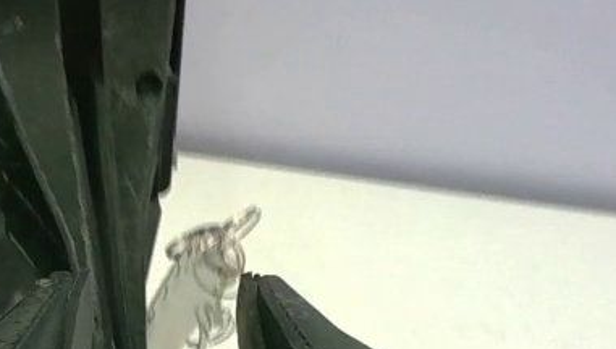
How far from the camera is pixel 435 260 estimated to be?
28.04 inches

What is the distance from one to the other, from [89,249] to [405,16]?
1.805 ft

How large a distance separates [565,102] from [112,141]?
26.06 inches

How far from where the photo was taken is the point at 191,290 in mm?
252

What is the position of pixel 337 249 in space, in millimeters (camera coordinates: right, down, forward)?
(25, 72, 688)

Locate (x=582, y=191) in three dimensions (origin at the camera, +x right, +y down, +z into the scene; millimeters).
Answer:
(301, 20, 853)

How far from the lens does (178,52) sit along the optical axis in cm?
20.3

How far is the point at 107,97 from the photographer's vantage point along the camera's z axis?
0.19 meters

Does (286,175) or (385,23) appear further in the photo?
(286,175)

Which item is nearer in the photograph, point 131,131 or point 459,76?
point 131,131

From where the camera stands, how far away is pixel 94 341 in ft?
0.58

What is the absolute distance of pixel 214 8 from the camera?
654 millimetres

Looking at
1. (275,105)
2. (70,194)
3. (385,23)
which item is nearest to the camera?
(70,194)

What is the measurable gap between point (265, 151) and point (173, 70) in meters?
0.56

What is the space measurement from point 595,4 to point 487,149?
0.580 feet

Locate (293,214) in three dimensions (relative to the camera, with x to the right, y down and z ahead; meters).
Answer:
(-0.017, 0.040, 0.711)

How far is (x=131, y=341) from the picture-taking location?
0.18 m

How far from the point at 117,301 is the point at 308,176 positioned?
0.59 m

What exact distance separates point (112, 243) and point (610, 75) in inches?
26.59

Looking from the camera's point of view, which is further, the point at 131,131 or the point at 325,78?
the point at 325,78

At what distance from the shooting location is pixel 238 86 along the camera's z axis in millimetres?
712

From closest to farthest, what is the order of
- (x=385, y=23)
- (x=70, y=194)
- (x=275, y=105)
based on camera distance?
(x=70, y=194), (x=385, y=23), (x=275, y=105)

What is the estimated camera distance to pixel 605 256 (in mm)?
789
